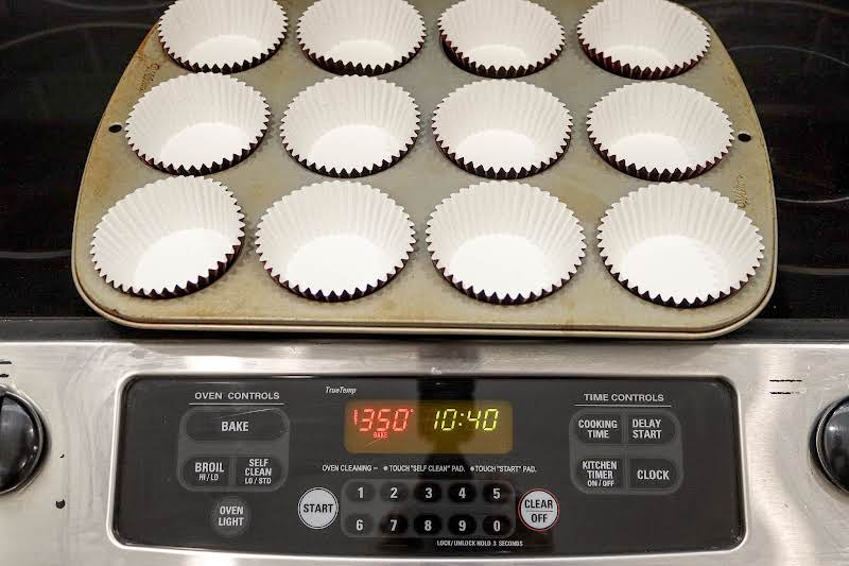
Looking through the camera, the white paper cupcake liner @ [679, 244] is about 63.1 centimeters away.
Size-wise, of the digital display and the black control panel @ [428, 466], the bigger one is the black control panel.
The true width of the white paper cupcake liner @ [679, 244] is 8.3 centimeters.
The real-world length of the number keypad comes to approximately 7.8 centimeters.
The digital display is at a depth of 55.7 centimeters.
